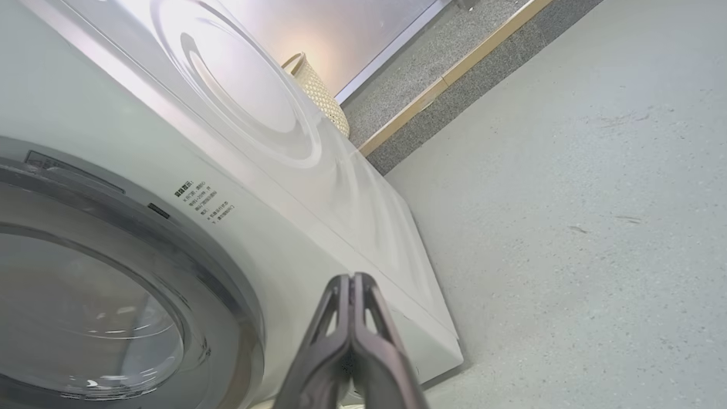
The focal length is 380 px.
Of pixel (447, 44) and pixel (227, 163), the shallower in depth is pixel (227, 163).
